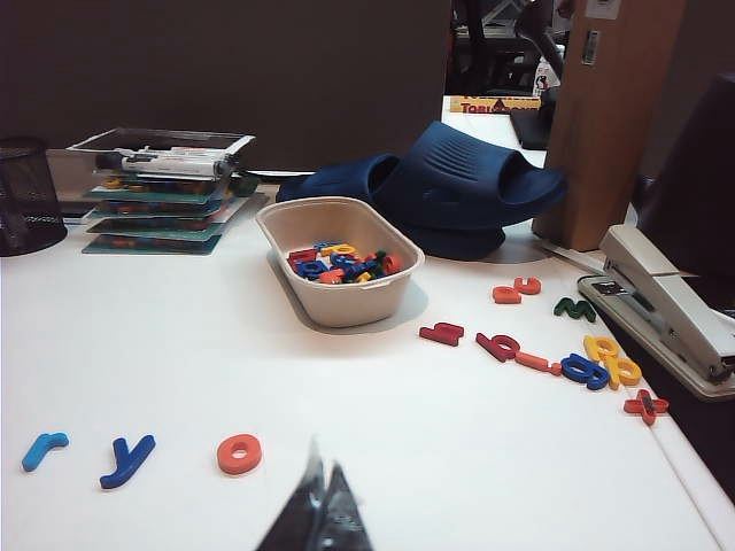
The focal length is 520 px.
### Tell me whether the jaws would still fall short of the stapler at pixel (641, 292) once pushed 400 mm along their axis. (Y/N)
N

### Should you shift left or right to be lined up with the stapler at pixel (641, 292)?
Right

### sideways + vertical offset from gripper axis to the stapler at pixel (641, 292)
Right 211 mm, then down 144 mm

